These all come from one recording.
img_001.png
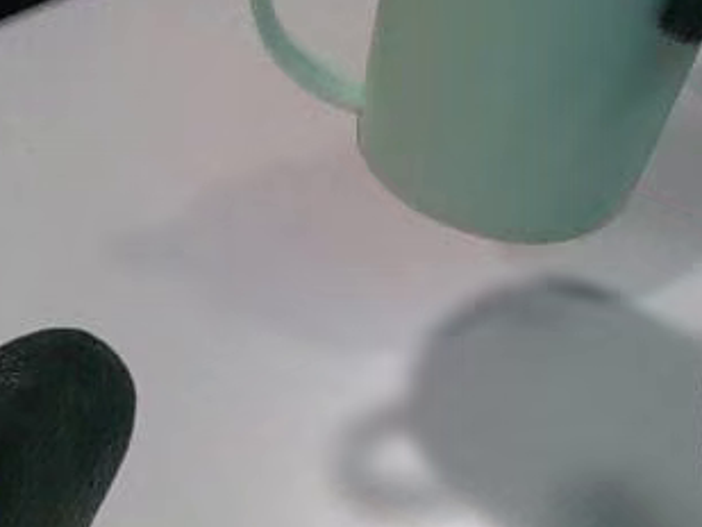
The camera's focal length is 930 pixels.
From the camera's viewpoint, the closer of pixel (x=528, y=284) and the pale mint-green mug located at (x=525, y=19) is the pale mint-green mug located at (x=525, y=19).
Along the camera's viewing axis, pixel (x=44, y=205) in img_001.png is 0.397 meters out.
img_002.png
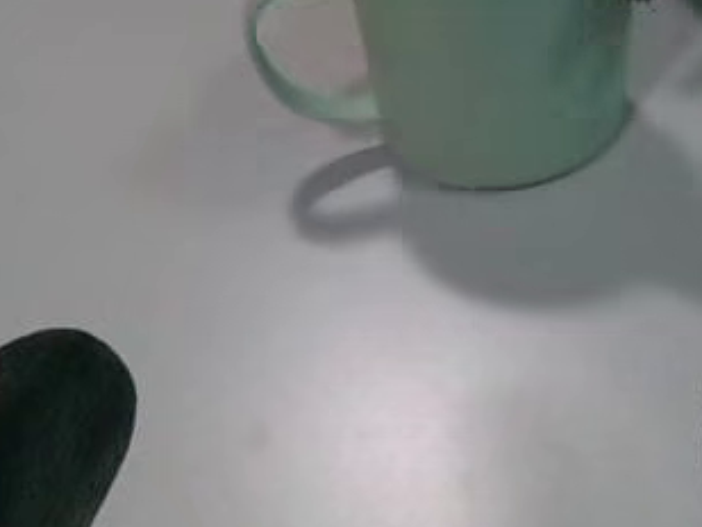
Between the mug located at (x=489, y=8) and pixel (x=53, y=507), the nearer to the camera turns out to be pixel (x=53, y=507).
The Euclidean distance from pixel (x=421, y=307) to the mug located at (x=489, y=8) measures 0.086 meters.
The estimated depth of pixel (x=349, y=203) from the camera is 0.299 meters.
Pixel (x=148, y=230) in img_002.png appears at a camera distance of 0.308 meters.
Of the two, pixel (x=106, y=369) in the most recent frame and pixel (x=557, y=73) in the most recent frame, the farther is pixel (x=557, y=73) in the most recent frame.
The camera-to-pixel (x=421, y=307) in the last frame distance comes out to 0.271 meters.
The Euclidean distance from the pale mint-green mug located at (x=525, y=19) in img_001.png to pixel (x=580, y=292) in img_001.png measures 0.130 meters.
